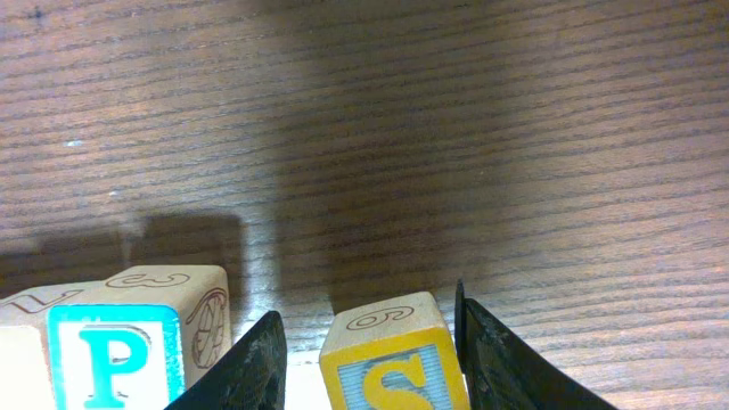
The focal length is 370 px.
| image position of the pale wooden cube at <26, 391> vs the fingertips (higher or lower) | lower |
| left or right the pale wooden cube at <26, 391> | left |
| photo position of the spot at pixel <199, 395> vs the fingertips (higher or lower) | lower |
